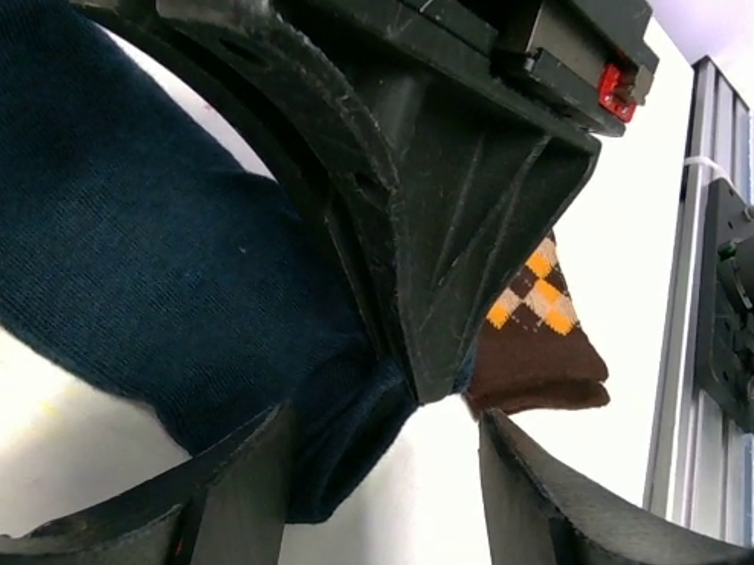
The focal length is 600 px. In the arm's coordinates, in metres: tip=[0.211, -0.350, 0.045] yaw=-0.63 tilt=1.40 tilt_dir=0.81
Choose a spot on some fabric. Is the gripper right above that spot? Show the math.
Fabric: pixel (538, 361)
Where the gripper would land: (350, 437)
Gap right in the picture ≈ 0.083 m
Gap up in the picture ≈ 0.048 m
Picture right, in the arm's axes = (cos(yaw), sin(yaw)) = (cos(-0.63), sin(-0.63)) = (0.808, -0.589)
Picture up, in the arm's axes = (-sin(yaw), cos(yaw)) = (0.589, 0.808)
Move = gap right × picture right + gap up × picture up = 0.083 × (0.808, -0.589) + 0.048 × (0.589, 0.808) = (0.095, -0.010) m
Target = tip + move = (0.211, -0.350) + (0.095, -0.010) = (0.306, -0.360) m
Length of the move = √(0.095² + (-0.010)²) = 0.096 m
Lined up (within 0.02 m)? 0.096 ≥ 0.02, so no
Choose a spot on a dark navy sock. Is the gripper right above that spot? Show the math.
Dark navy sock: pixel (154, 267)
Where the gripper would land: (350, 437)
Gap right in the picture ≈ -0.055 m
Gap up in the picture ≈ 0.039 m
Picture right, in the arm's axes = (cos(yaw), sin(yaw)) = (cos(-0.63), sin(-0.63)) = (0.808, -0.589)
Picture up, in the arm's axes = (-sin(yaw), cos(yaw)) = (0.589, 0.808)
Move = gap right × picture right + gap up × picture up = -0.055 × (0.808, -0.589) + 0.039 × (0.589, 0.808) = (-0.021, 0.064) m
Target = tip + move = (0.211, -0.350) + (-0.021, 0.064) = (0.190, -0.286) m
Length of the move = √((-0.021)² + 0.064²) = 0.067 m
Lined up (within 0.02 m)? 0.067 ≥ 0.02, so no
